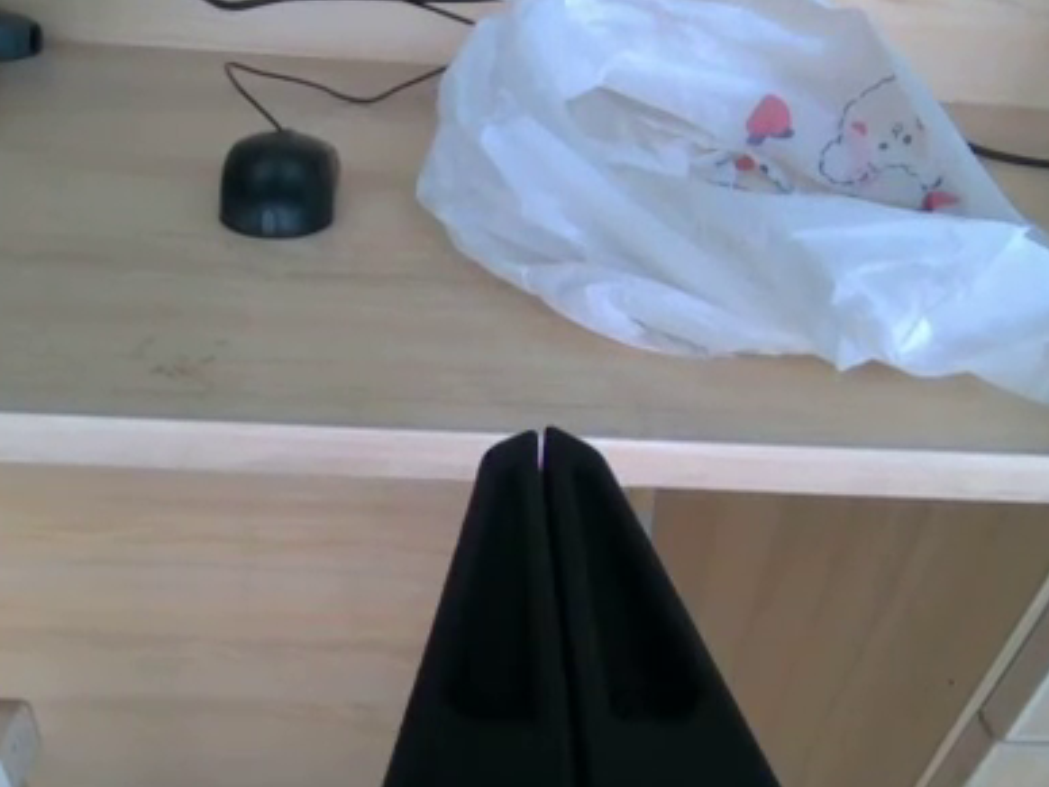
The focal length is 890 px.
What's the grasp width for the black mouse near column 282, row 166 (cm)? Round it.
about 5 cm
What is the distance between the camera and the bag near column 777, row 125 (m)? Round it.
about 0.48 m
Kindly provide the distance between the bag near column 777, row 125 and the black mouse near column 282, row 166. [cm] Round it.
about 27 cm
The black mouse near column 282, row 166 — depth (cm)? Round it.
about 38 cm
